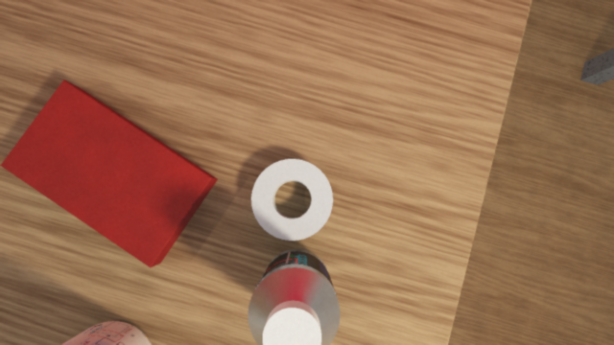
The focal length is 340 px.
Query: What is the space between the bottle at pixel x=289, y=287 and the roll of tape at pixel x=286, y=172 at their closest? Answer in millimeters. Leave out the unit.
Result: 9
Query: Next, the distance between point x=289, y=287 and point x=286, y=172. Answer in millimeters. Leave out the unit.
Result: 106
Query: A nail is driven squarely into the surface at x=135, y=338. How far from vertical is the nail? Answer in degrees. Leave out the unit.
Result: 90
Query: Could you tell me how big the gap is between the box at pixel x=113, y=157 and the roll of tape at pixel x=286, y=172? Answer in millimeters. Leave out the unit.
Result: 34
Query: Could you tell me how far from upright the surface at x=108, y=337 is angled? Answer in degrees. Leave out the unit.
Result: 0
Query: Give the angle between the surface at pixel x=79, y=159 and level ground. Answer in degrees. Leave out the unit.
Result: 0
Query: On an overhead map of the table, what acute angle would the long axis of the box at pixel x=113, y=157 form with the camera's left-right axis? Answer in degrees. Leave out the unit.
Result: 33
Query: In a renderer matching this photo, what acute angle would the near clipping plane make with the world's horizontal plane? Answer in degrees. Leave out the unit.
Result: 5
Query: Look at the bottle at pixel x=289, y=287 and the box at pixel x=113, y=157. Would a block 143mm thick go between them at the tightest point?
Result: Nope.
